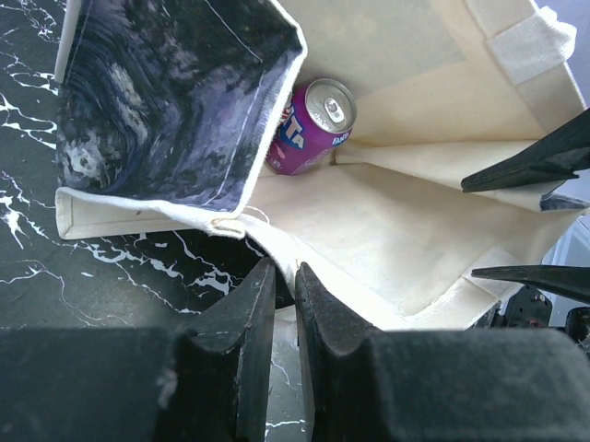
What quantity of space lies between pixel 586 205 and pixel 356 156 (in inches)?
8.55

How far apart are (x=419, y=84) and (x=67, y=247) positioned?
0.34 m

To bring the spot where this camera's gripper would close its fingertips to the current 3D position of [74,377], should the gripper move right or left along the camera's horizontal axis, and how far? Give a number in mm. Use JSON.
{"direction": "left", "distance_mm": 17}

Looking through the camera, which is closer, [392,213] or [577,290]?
[577,290]

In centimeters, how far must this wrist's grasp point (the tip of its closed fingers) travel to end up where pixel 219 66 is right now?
9.4

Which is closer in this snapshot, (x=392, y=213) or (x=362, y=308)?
(x=362, y=308)

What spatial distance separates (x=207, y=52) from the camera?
161 mm

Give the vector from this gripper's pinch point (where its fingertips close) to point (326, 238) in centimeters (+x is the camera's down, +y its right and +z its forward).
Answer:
(-0.5, 3.9, 19.9)

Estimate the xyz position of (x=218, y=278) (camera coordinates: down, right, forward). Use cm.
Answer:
(5.6, -7.0, 36.7)

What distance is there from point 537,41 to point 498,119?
0.06 meters

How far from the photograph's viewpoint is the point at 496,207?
0.935 ft

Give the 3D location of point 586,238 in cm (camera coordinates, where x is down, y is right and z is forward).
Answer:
(2.7, 51.5, 61.6)

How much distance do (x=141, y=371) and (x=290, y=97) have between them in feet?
1.08

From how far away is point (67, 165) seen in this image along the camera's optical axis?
0.33 meters

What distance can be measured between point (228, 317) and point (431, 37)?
0.842 feet

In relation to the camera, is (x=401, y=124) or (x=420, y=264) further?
(x=401, y=124)

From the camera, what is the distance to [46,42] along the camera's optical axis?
364 mm

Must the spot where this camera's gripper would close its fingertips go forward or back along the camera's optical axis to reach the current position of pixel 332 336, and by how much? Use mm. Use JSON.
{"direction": "back", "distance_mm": 75}

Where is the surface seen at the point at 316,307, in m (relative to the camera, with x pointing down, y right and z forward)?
(0.022, 0.007, 0.094)

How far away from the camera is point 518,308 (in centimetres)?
50.5

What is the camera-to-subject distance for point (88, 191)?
1.054 feet

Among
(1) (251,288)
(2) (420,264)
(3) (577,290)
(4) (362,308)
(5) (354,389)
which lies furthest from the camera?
(2) (420,264)

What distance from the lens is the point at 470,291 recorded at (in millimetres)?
258

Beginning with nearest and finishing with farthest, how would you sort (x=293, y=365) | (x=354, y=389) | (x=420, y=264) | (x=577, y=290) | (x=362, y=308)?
1. (x=354, y=389)
2. (x=577, y=290)
3. (x=362, y=308)
4. (x=420, y=264)
5. (x=293, y=365)

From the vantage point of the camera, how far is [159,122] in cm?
24.4

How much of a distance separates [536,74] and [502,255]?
0.409 ft

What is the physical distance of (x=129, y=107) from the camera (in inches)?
10.44
